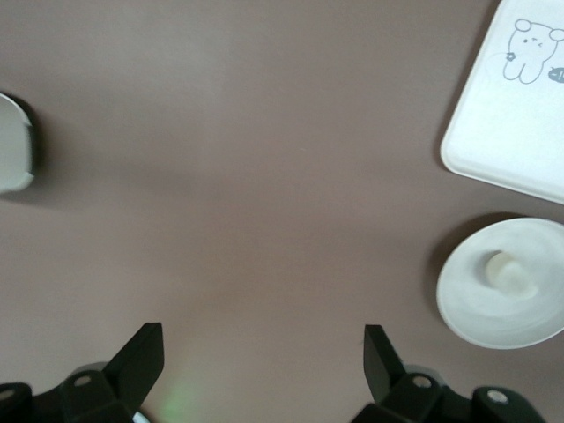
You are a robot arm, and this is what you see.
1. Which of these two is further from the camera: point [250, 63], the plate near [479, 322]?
Between point [250, 63] and the plate near [479, 322], the greater distance from the camera belongs to the plate near [479, 322].
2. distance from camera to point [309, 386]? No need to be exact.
In camera coordinates, point [309, 386] has a depth of 57cm.
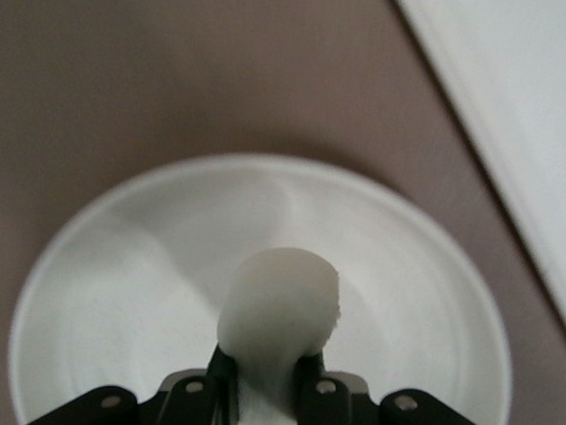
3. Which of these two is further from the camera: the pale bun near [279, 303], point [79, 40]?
Between the pale bun near [279, 303] and point [79, 40], the greater distance from the camera belongs to point [79, 40].
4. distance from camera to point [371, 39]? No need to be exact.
In camera coordinates, point [371, 39] has a depth of 17cm.
